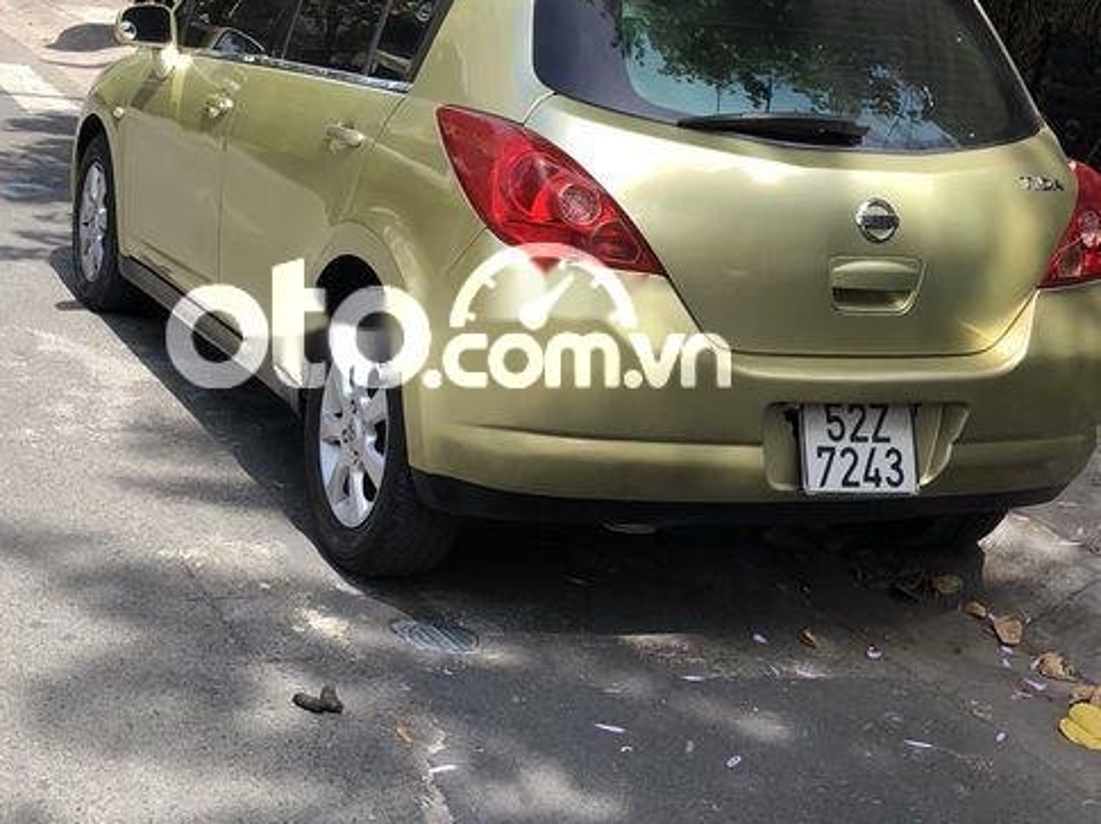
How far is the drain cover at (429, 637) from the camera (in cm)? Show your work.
Endpoints: (391, 630), (477, 644)
Actual size: about 20.5 cm
Size in the image = sqrt((477 - 391)^2 + (644 - 630)^2) = 87 px
Focal length: about 1850 px
Depth = focal length * actual size / size in the image = 1850 * 20.5 / 87 = 435.9 cm
